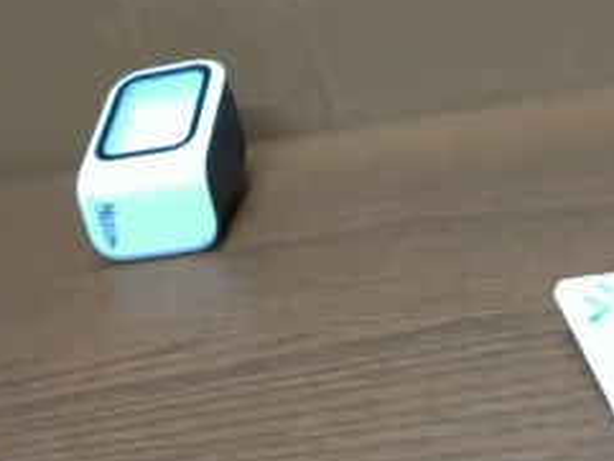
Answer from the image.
Q: Compared to 0.07 metres, is the white barcode scanner wider?
A: Yes.
